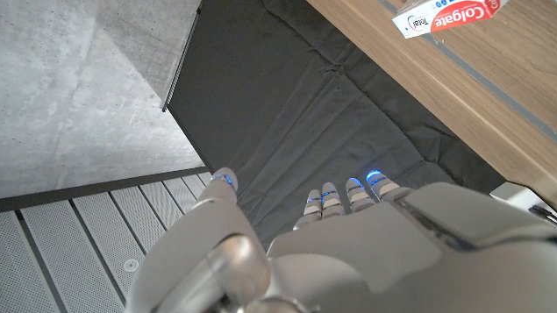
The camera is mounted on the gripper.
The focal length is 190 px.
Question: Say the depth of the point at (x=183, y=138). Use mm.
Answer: It's about 1652 mm away.

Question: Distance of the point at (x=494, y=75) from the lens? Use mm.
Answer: The depth is 267 mm.

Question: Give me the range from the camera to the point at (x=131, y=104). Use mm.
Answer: The camera is 1128 mm from the point at (x=131, y=104).

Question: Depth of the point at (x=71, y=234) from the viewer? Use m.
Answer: About 1.06 m.

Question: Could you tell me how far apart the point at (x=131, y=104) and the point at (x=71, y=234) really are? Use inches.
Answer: Looks like 29 in.

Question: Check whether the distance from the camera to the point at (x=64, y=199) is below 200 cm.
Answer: Yes.

